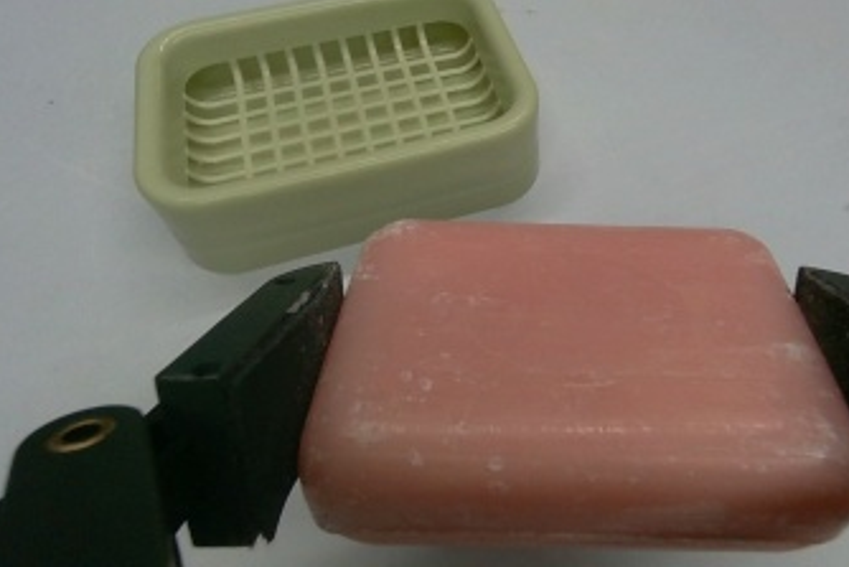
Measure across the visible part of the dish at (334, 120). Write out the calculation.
Physical size ≈ 12.1 cm
Opposite edges: (134, 166), (530, 73)
Size in pixels = √((530 − 134)² + (166 − 73)²) = 407 px
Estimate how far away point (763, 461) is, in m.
0.067
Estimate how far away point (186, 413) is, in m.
0.061
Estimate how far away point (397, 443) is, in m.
0.068
